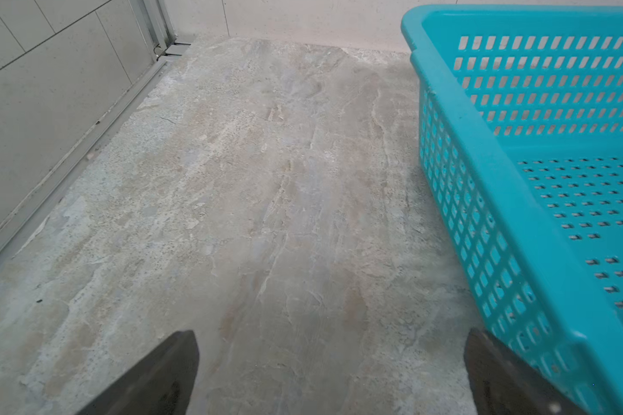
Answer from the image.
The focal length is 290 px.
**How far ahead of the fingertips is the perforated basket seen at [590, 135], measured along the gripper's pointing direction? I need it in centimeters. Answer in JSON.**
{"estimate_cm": 18.2}

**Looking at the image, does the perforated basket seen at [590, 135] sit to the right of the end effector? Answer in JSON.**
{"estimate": true}

